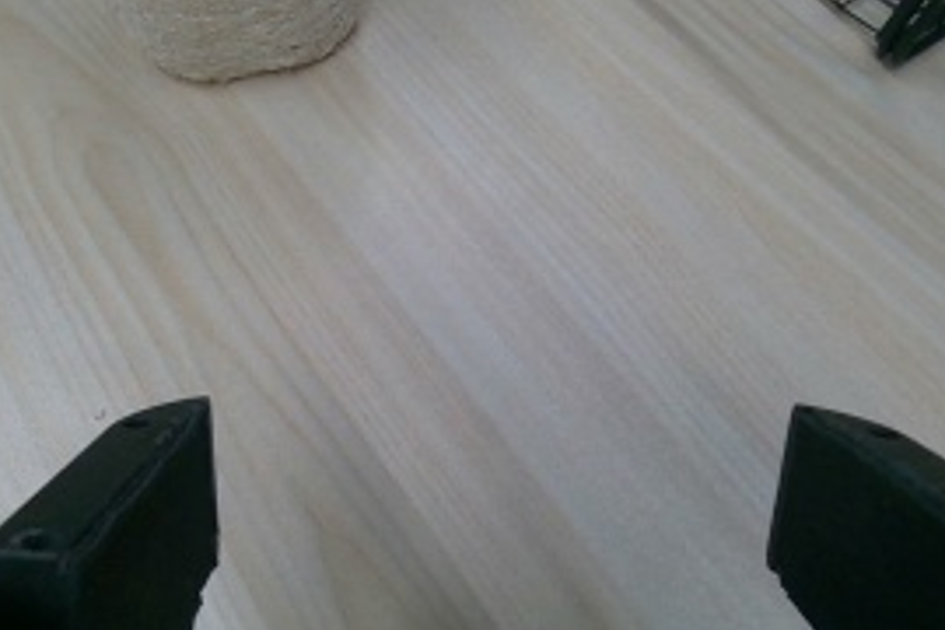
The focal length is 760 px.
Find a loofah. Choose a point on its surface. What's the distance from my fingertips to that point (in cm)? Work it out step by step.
Where the fingertips would meet: pixel (479, 429), depth ≈ 11.2 cm
Loofah: pixel (232, 22), depth ≈ 17.0 cm
Forward = object depth - fingertip depth = 17.0 - 11.2 = 5.8 cm
Right of the fingertips ≈ -5.1 cm
Down from the fingertips ≈ -8.8 cm
Straight-line distance = sqrt(forward^2 + right^2 + down^2) = sqrt(5.8^2 + (-5.1)^2 + (-8.8)^2) = 11.7 cm
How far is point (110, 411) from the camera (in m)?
0.156
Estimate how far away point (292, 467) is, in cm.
15.1
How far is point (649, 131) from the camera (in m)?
0.179
